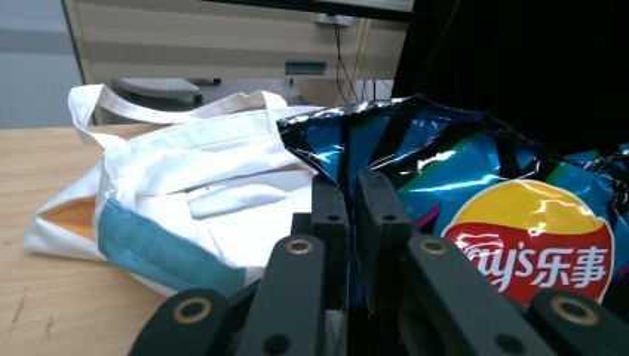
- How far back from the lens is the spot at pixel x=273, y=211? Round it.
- approximately 33 cm
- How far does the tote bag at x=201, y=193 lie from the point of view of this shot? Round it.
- approximately 33 cm
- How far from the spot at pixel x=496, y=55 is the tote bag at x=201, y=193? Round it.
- approximately 149 cm
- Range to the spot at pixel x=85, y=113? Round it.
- approximately 30 cm
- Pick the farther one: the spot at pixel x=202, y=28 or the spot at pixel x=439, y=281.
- the spot at pixel x=202, y=28
